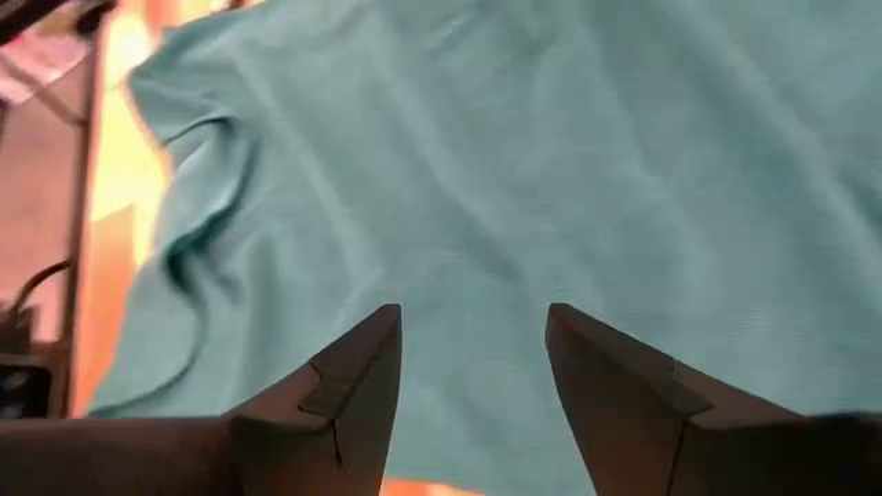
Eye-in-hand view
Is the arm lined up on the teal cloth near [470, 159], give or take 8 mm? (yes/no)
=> No
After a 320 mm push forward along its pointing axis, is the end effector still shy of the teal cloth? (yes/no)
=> No
